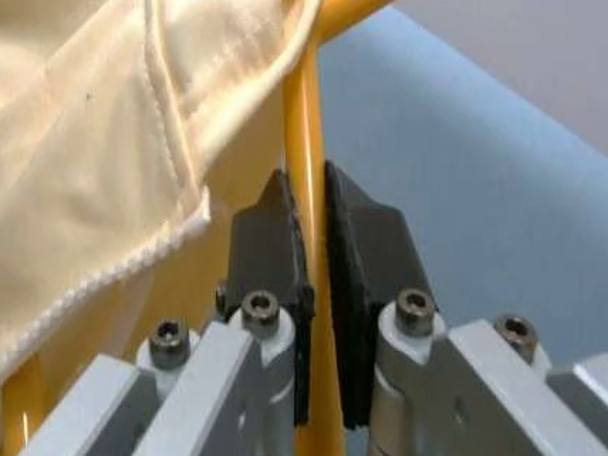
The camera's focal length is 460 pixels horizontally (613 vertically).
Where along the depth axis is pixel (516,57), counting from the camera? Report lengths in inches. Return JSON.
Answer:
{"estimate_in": 22.5}
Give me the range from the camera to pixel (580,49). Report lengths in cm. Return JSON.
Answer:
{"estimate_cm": 54.6}
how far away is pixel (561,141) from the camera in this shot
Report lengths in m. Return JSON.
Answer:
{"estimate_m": 0.495}
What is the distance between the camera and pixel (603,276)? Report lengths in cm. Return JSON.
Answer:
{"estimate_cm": 46.0}
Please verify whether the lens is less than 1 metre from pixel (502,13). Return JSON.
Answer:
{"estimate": true}
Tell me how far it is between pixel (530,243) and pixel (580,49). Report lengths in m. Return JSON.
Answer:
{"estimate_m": 0.198}
